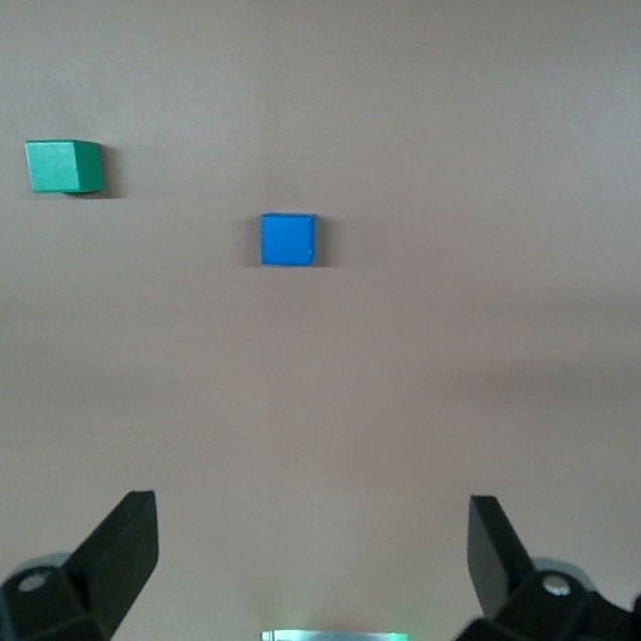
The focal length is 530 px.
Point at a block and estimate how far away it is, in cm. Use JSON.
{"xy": [65, 166], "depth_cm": 51.0}
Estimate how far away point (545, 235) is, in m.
0.569
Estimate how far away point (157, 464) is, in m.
0.641
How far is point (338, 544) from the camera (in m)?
0.663
